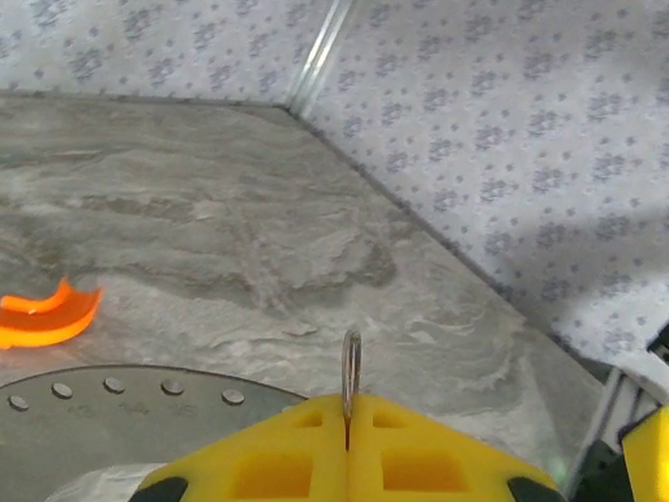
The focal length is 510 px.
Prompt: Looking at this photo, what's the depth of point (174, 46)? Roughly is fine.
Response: 74 centimeters

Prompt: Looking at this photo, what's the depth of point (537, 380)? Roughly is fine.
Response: 64 centimeters

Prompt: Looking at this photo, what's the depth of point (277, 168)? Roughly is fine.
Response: 76 centimeters

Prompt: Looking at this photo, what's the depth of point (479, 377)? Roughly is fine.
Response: 59 centimeters

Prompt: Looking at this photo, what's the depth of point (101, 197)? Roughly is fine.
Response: 53 centimeters

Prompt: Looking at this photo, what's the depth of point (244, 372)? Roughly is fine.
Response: 44 centimeters

